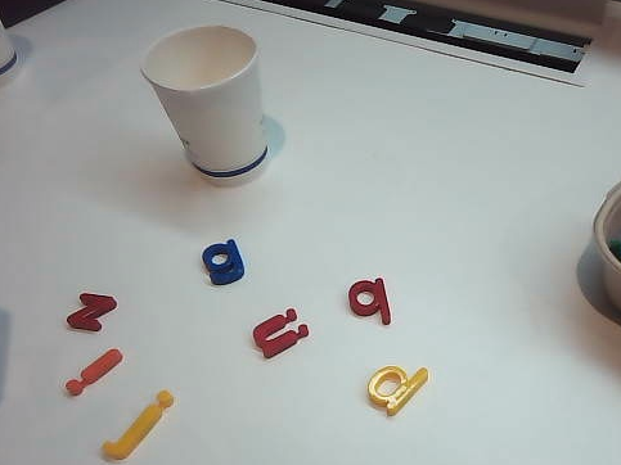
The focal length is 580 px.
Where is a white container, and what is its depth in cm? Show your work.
Position in the image: (201, 70)
Edge pixels: (196, 27), (211, 181)
Size in pixels = √((211 - 196)² + (181 - 27)²) = 155 px
Real size ≈ 10.1 cm
Distance from the camera = focal length · real size / size in pixels = 580 · 10.1 / 155 = 37.8 cm
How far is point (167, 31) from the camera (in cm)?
55.7
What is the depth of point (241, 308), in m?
0.353
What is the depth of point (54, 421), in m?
0.312
